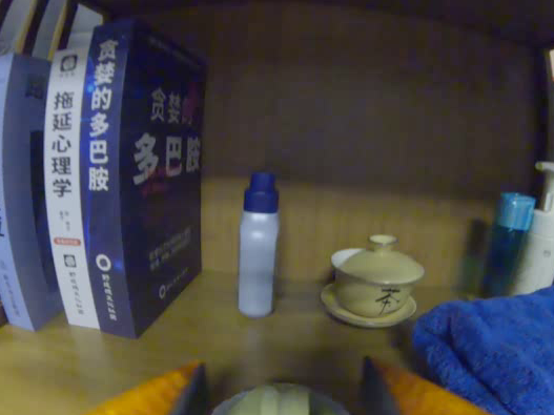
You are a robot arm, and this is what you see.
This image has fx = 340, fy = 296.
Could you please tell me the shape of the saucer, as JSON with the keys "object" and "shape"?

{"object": "saucer", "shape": "round"}

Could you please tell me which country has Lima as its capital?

Peru

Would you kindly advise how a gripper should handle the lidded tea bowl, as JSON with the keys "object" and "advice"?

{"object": "lidded tea bowl", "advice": "Grip gently, keep it level and move slowly, as the lid and saucer may be loose and could break."}

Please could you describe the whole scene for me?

Several items are arranged on a wooden surface with a plain panel behind them. Upright books with Chinese titles stand on the left, and a bottle and some lidded crockery are in the middle. Further bottles and a piece of soft fabric are on the right, and parts of the gripper show along the bottom edge.

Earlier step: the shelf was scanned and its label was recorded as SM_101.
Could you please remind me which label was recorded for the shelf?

SM_101

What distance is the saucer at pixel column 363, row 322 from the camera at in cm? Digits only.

25.9

